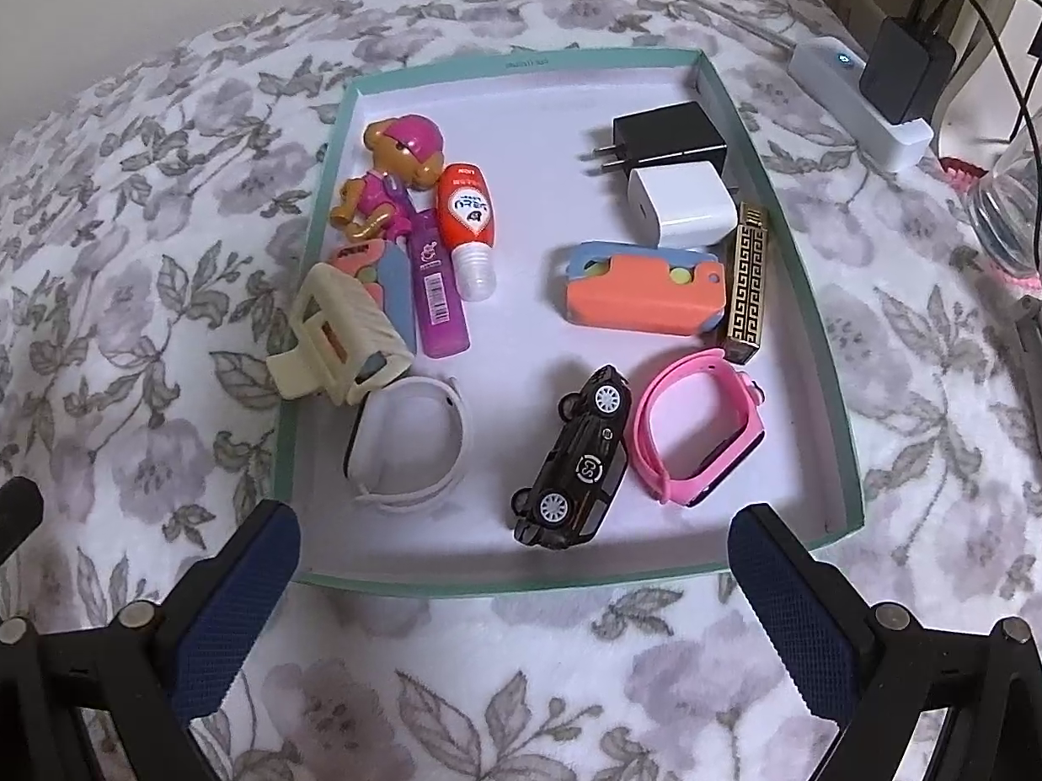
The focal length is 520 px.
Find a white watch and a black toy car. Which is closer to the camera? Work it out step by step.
White watch: at (408, 442), depth ≈ 21.8 cm
Black toy car: at (579, 459), depth ≈ 17.7 cm
Compare the depths: 17.7 < 21.8
Answer: black toy car
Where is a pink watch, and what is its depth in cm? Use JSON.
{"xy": [699, 425], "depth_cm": 20.7}
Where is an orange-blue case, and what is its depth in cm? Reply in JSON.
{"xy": [640, 294], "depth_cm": 21.2}
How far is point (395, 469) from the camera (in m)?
0.213
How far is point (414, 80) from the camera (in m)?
0.296
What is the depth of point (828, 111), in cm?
28.6
